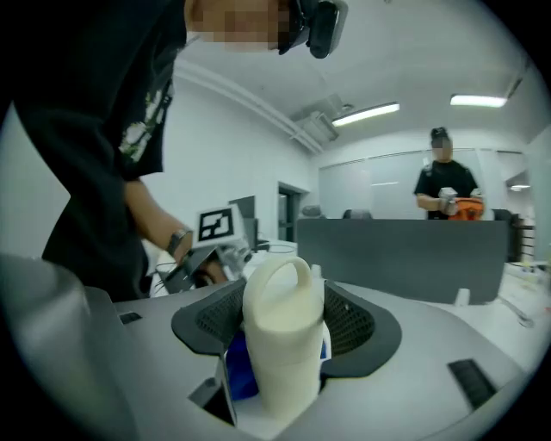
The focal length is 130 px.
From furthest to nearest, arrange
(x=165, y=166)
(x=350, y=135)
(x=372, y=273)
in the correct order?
(x=350, y=135) → (x=165, y=166) → (x=372, y=273)

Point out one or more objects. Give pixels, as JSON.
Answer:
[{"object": "container", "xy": [284, 322]}]

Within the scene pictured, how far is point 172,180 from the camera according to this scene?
1200 mm

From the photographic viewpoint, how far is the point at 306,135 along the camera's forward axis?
227.6cm

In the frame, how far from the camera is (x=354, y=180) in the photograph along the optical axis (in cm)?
241.1

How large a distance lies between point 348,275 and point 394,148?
2.80m

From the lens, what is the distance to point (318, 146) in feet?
8.65

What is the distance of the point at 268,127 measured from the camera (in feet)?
6.98

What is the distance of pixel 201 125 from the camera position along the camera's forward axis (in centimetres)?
133.0

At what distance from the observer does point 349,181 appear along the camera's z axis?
248.9cm

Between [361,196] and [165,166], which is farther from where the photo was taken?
[361,196]

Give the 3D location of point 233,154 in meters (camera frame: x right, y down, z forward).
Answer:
(-0.704, -0.976, 1.720)

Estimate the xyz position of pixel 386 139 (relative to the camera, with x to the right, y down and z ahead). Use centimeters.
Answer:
(205.1, -158.7, 187.6)

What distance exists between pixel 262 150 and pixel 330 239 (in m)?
2.12

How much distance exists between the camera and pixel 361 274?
0.40 m

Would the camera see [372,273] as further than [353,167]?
No

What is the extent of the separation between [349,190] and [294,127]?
1.65 m

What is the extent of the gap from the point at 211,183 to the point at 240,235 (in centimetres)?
169.9
